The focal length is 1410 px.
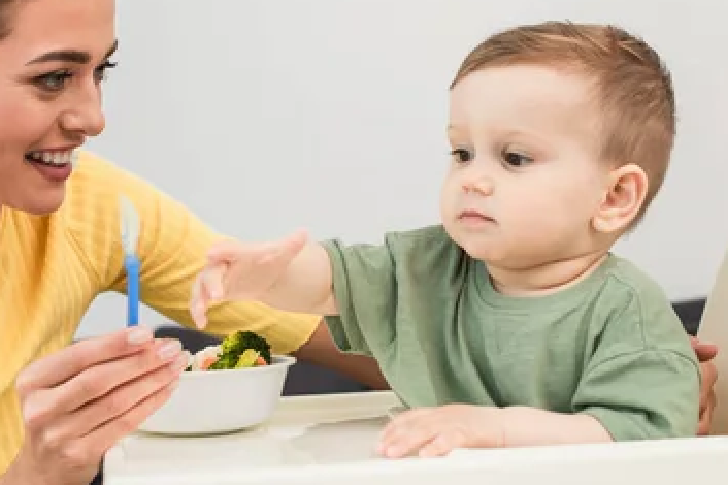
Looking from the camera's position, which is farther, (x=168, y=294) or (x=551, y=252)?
(x=168, y=294)

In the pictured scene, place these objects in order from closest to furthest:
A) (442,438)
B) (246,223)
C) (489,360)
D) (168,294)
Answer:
(442,438), (489,360), (168,294), (246,223)

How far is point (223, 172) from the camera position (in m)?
2.27

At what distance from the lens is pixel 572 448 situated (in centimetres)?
80

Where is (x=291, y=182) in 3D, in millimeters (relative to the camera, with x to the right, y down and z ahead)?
(-117, -97, 2296)

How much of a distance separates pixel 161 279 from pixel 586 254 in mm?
536

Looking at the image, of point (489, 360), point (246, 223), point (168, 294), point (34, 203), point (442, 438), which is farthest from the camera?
point (246, 223)

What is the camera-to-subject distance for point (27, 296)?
135 cm

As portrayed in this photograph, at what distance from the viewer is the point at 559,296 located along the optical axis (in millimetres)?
1004

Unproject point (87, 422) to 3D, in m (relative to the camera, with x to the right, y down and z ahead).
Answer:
(-0.19, 0.12, 0.97)

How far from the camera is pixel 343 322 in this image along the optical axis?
3.48ft

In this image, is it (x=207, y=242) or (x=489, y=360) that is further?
(x=207, y=242)

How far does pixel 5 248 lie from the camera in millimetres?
1326

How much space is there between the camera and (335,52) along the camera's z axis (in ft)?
7.52

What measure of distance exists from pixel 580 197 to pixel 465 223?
0.28ft

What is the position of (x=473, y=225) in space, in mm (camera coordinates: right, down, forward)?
(79, -12, 1015)

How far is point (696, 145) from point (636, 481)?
68.0 inches

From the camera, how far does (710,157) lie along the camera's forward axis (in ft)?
8.01

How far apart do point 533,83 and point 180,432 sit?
0.35 m

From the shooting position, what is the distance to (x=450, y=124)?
106 centimetres

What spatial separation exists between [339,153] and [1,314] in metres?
1.06

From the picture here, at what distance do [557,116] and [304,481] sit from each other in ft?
1.22

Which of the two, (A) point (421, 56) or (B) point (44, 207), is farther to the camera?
(A) point (421, 56)
